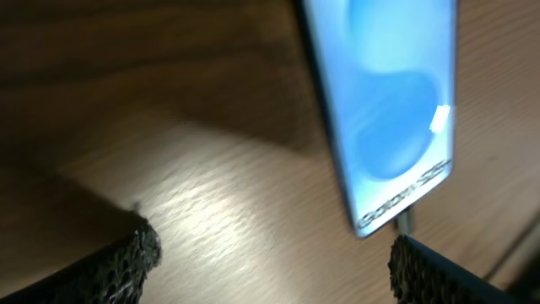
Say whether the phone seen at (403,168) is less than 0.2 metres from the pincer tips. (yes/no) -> Yes.
